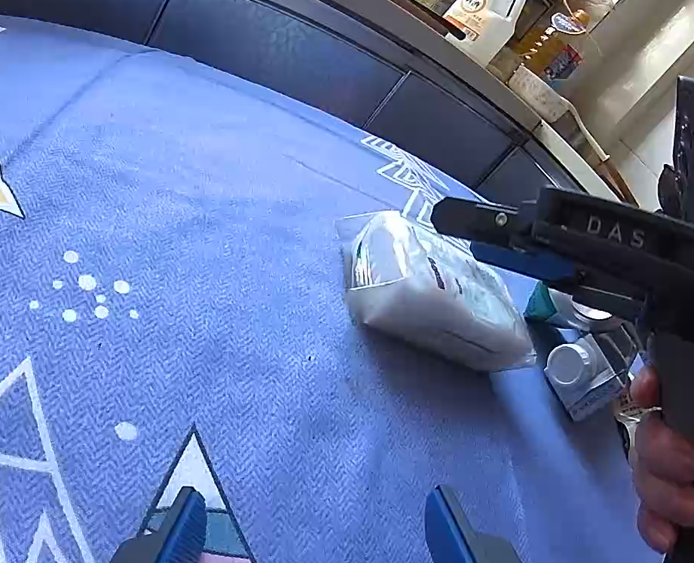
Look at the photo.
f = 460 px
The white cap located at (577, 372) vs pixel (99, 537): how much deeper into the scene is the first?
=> about 17 centimeters
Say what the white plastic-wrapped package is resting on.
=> The package is resting on a blue patterned cloth.
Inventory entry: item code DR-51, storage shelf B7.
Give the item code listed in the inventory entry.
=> The item code is DR-51.
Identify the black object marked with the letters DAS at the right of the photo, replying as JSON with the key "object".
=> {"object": "hand-held gripper"}
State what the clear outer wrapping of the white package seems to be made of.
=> The wrapping seems to be made of thin, transparent plastic.
